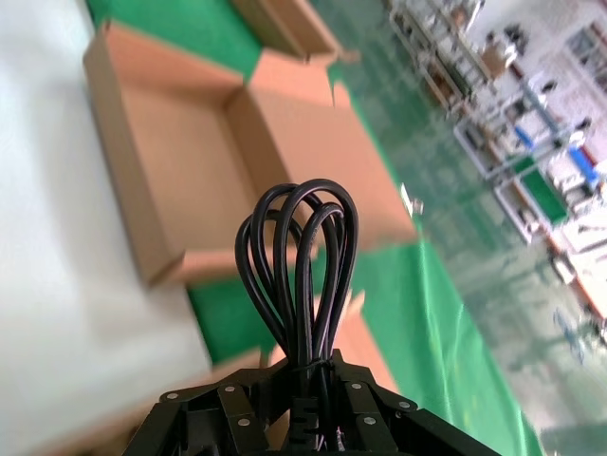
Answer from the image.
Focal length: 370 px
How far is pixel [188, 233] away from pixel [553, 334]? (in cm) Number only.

423.7

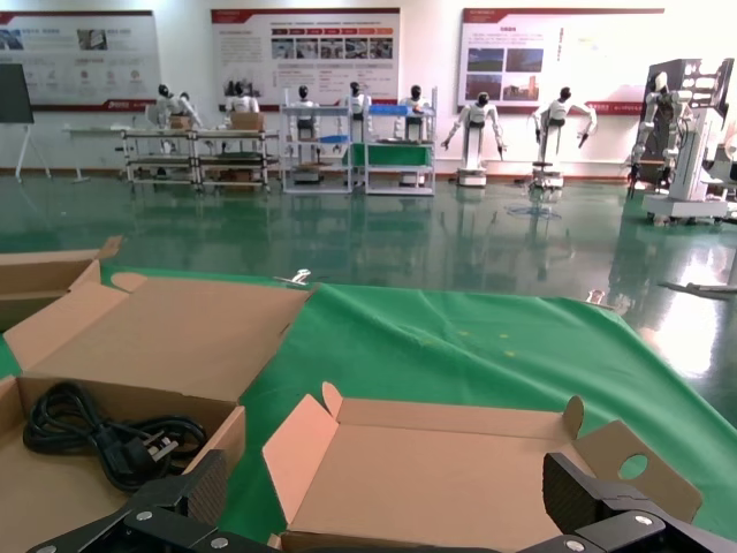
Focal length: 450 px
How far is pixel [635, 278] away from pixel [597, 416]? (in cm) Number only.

275.5

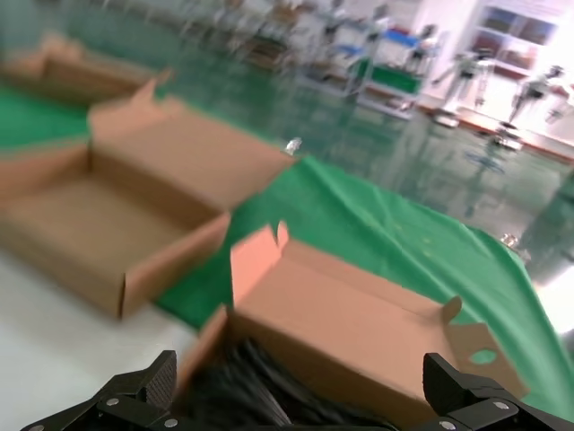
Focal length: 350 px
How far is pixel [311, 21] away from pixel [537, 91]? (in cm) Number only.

294.8

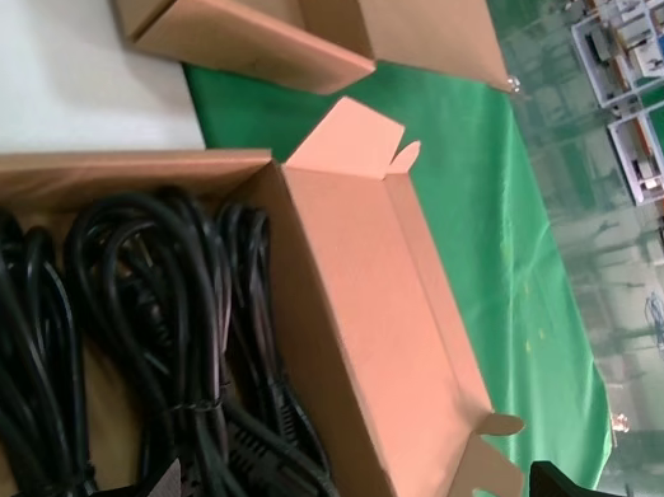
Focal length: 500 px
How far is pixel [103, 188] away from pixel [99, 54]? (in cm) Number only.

9.6

